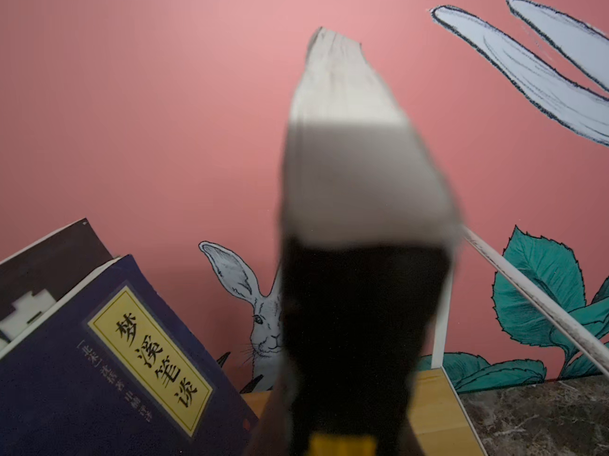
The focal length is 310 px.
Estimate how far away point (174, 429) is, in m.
0.183
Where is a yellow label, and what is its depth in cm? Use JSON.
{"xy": [125, 326], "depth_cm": 18.4}
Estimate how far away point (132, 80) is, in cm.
37.2
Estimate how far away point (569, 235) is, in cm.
48.3
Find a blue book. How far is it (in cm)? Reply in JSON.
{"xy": [106, 381], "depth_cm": 16.3}
